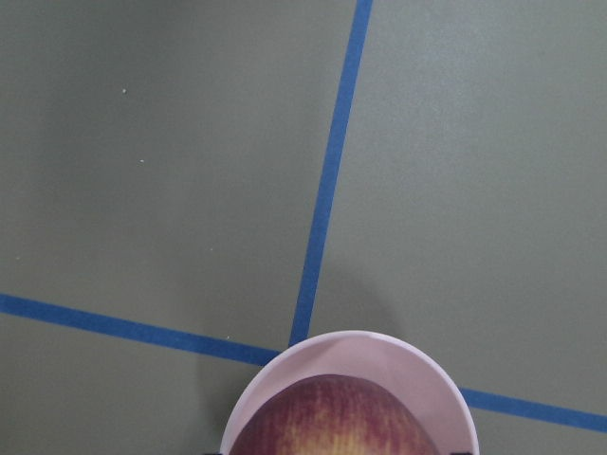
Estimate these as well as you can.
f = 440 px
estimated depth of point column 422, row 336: 0.262 m
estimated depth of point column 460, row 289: 0.267 m
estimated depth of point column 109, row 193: 0.249 m
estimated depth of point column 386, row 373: 0.230 m
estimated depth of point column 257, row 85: 0.263 m
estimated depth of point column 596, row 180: 0.283 m
